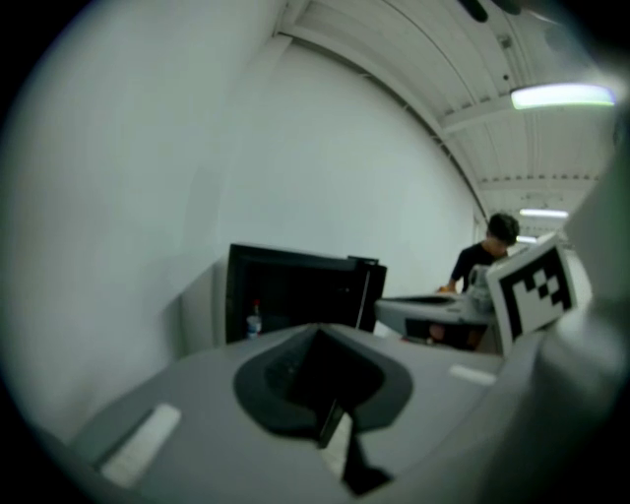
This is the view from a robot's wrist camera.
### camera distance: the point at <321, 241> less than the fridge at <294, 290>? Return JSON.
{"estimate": false}

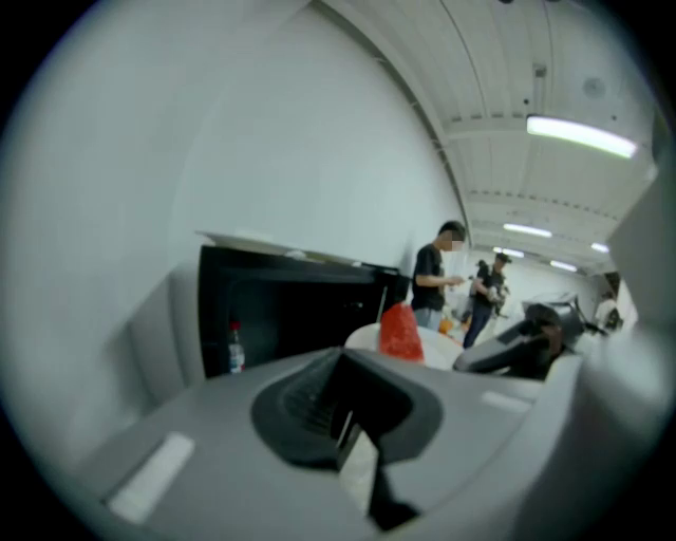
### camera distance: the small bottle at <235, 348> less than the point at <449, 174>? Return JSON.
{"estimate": true}

